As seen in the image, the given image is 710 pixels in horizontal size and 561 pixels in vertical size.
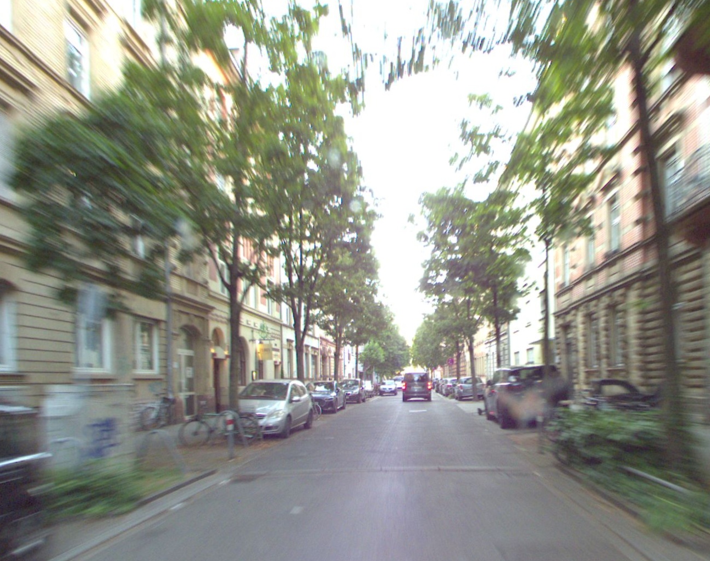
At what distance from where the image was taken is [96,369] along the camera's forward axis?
584 inches

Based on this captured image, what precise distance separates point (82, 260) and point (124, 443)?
3328 mm

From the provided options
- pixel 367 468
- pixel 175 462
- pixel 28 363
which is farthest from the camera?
pixel 28 363

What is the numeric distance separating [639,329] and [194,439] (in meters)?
13.0

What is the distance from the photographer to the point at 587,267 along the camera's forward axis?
1974 cm

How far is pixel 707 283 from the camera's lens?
11872mm

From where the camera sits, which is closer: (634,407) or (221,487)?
(221,487)

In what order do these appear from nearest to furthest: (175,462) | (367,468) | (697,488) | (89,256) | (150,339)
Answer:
(697,488)
(89,256)
(367,468)
(175,462)
(150,339)

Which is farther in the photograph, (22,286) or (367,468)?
(22,286)

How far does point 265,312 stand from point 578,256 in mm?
16474

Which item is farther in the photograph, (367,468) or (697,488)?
(367,468)

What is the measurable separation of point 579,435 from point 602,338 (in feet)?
40.5

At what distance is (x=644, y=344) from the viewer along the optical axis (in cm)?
1481

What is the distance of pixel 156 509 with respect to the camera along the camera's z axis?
6.79 meters

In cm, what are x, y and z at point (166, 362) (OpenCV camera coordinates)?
(-612, 276, 1787)

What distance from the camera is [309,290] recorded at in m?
23.2

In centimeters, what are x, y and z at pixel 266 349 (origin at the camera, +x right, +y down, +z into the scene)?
(-436, 352, 2710)

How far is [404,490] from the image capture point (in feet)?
23.1

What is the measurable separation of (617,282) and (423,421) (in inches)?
309

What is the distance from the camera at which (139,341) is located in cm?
1731

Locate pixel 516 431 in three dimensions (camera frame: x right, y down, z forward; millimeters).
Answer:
(4462, 4069, 13898)

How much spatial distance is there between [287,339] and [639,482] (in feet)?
96.6

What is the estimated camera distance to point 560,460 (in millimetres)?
8008
